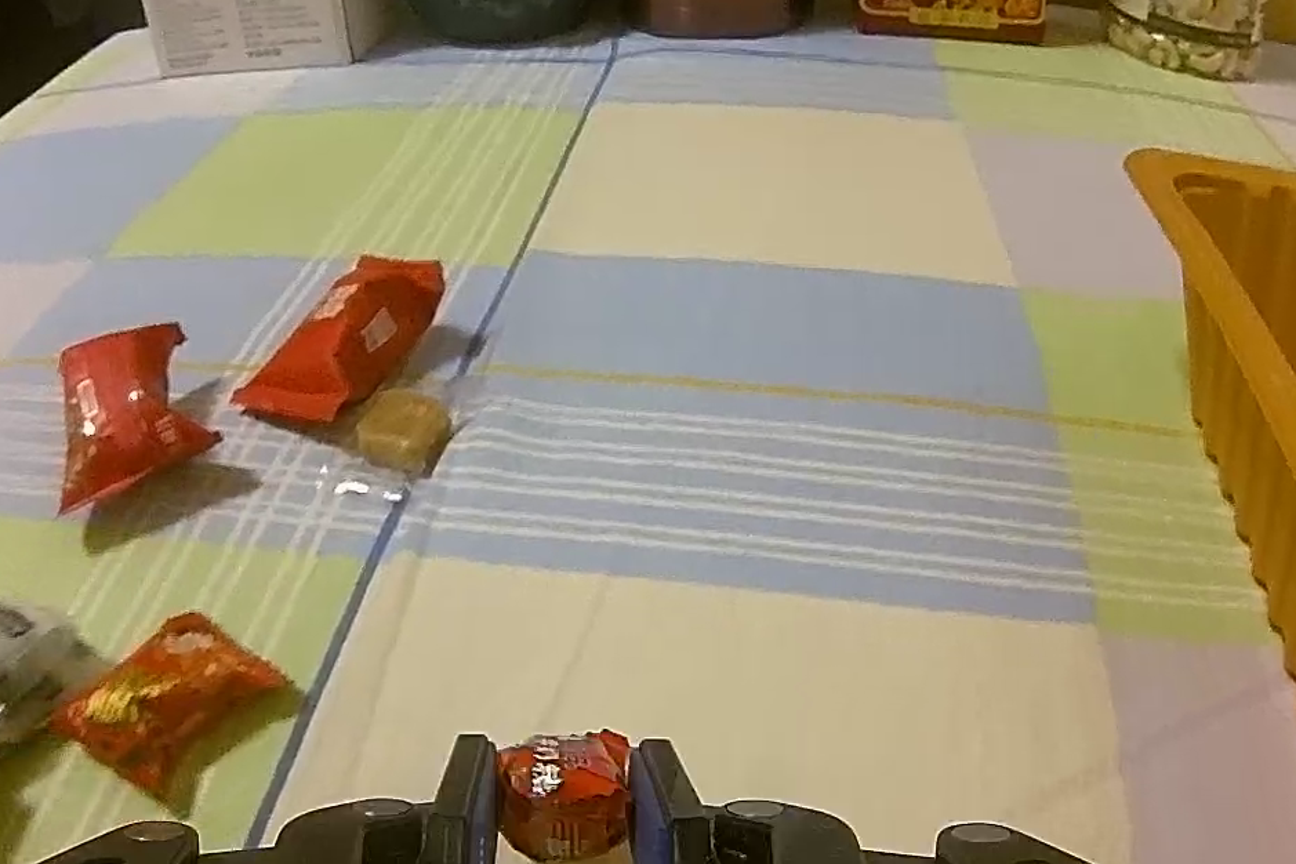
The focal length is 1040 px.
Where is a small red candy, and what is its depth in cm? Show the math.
Position in the image: (558, 791)
Edge pixels: (563, 734), (570, 861)
Span in pixels = √((570 − 563)² + (861 − 734)²) = 127 px
Actual span ≈ 1.7 cm
Distance = focal length × actual span / span in pixels = 1040 × 1.7 / 127 = 13.9 cm
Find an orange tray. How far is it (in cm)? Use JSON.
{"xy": [1242, 336], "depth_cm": 17.4}
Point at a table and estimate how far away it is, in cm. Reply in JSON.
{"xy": [774, 250], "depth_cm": 33.7}
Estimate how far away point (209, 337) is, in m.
0.332
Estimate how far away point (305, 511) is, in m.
0.263
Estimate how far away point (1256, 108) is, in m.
0.420
